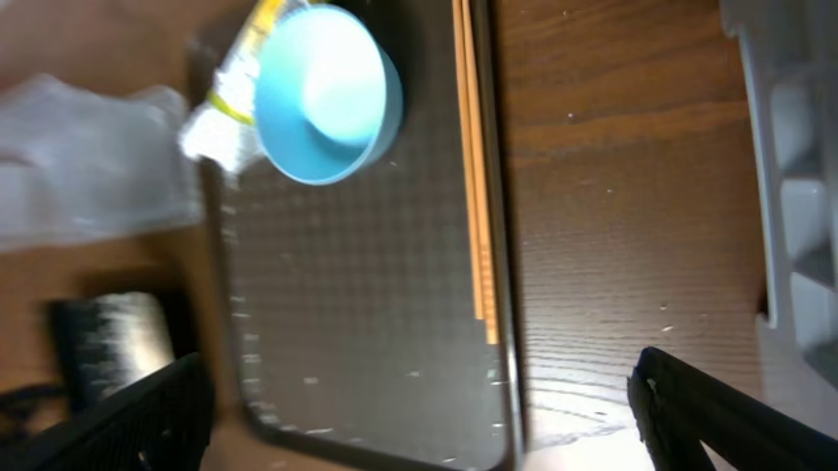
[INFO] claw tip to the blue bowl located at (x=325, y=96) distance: 297 millimetres
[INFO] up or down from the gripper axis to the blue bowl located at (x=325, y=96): up
